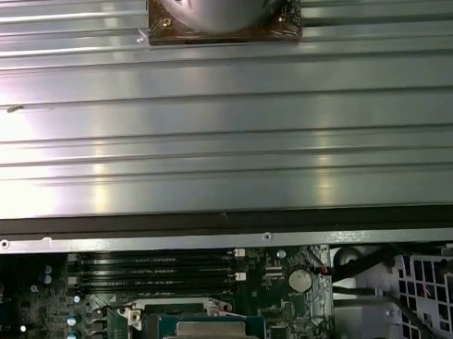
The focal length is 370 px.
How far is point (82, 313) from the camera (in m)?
0.333
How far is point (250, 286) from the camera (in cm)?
33.1
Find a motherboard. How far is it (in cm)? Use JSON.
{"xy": [85, 309], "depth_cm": 33.3}
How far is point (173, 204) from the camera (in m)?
0.372
